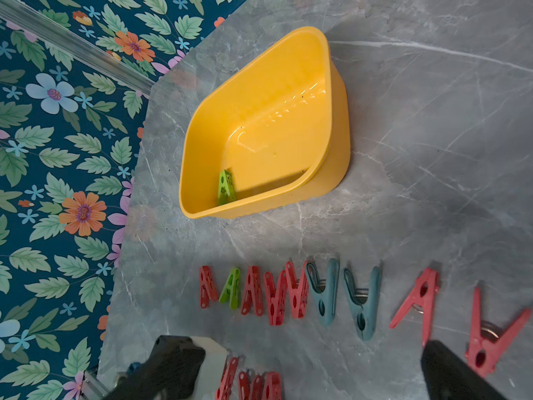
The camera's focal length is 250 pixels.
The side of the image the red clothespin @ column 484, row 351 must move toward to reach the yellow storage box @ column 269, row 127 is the left.
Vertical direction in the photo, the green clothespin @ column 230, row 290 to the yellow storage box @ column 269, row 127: up.
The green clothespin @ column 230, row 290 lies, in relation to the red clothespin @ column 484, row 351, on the left side of it in the image.
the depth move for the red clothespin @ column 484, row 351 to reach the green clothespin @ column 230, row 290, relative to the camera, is farther
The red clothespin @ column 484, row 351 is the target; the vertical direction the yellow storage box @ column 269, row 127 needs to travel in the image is down.
